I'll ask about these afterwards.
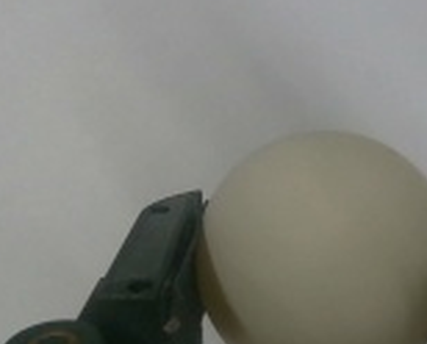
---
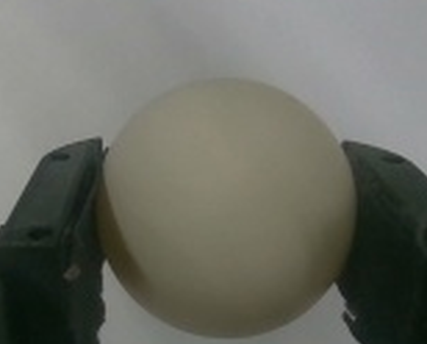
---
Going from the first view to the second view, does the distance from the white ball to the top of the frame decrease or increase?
decrease

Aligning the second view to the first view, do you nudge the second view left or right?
right

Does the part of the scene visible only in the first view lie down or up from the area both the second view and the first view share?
up

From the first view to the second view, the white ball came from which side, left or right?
right

